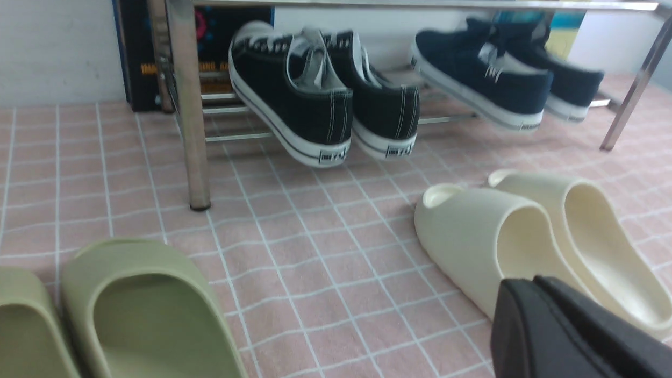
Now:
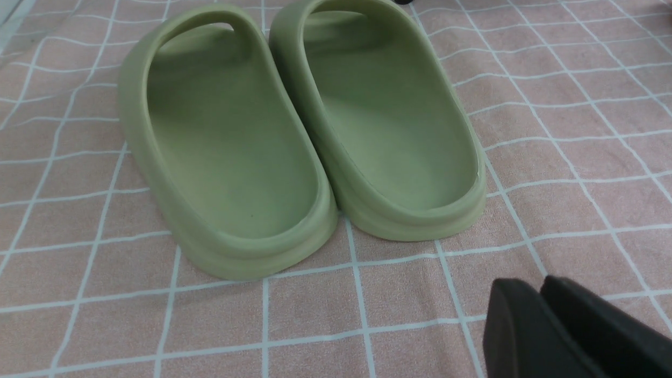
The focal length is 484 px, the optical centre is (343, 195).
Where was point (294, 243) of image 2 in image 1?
out of view
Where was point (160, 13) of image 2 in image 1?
out of view
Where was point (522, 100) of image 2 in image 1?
[298, 323]
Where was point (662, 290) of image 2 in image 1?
out of view
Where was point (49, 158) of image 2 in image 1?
out of view
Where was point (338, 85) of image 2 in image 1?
[131, 336]
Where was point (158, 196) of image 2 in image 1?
out of view
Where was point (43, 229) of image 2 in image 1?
out of view
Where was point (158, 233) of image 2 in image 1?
out of view
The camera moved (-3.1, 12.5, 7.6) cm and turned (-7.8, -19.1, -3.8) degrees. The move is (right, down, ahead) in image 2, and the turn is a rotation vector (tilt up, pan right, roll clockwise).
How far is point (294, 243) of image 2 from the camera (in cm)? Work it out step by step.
In image 1: out of view, so can't triangulate
Depth by eye ~ 24.1 cm
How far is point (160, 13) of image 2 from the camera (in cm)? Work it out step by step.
In image 1: out of view, so can't triangulate
Depth by eye ~ 48.1 cm
